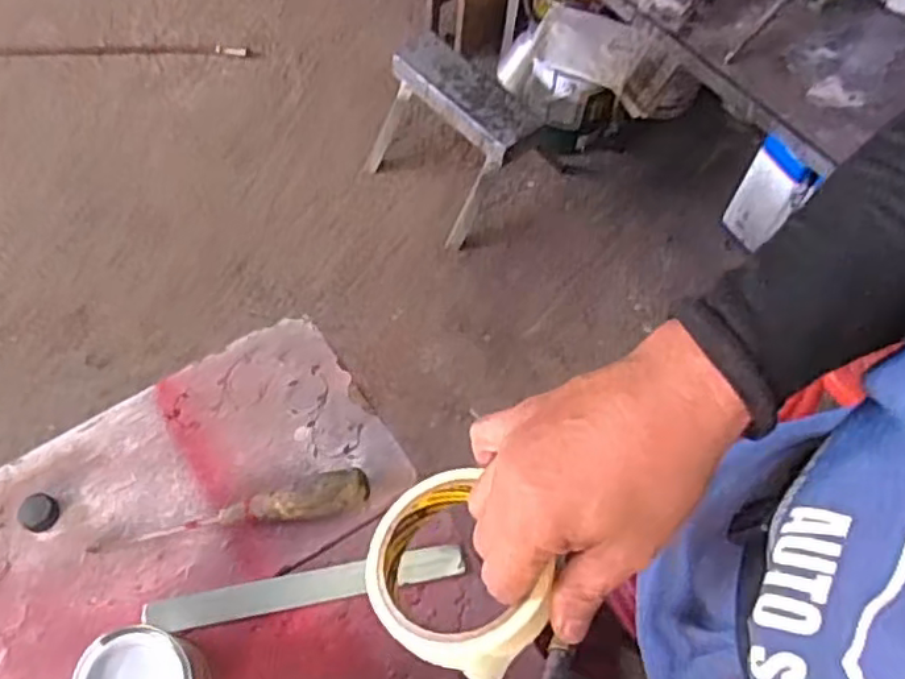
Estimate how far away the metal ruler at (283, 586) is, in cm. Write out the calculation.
Opposite edges: (140, 622), (464, 557)
Physical span ≈ 24.8 cm
Apparent span = √((464 - 140)² + (622 - 557)²) = 330 px
Focal length ≈ 790 px
Distance from the camera = focal length · physical span / apparent span = 790 · 24.8 / 330 = 59.4 cm
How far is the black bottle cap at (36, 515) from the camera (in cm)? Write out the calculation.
Opposite edges: (17, 512), (61, 512)
Physical span ≈ 3.6 cm
Apparent span = 61 - 17 = 44 px
Distance from the camera = focal length · physical span / apparent span = 790 · 3.6 / 44 = 64.6 cm
